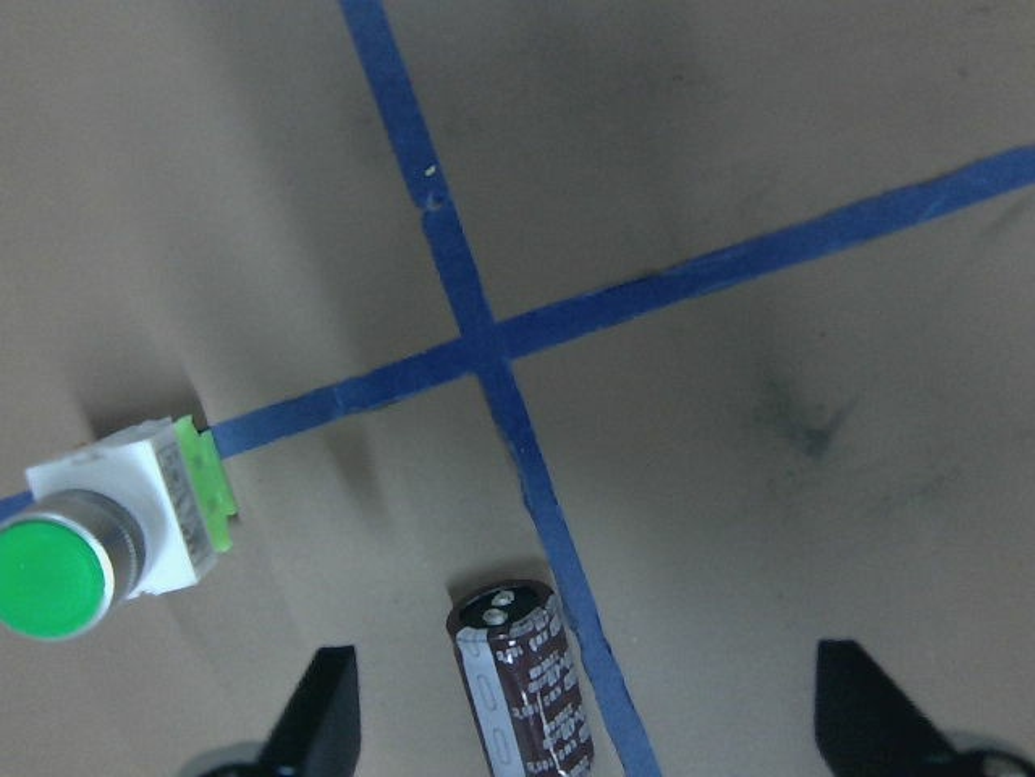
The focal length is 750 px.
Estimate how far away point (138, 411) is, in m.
0.201
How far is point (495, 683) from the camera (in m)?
0.189
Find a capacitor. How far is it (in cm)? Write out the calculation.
Pixel: (515, 659)
Edges: (469, 697), (574, 670)
Apparent span = √((574 - 469)² + (697 - 670)²) = 108 px
True span ≈ 2.8 cm
Depth = focal length × true span / apparent span = 750 × 2.8 / 108 = 19.4 cm
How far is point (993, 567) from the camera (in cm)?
21.9
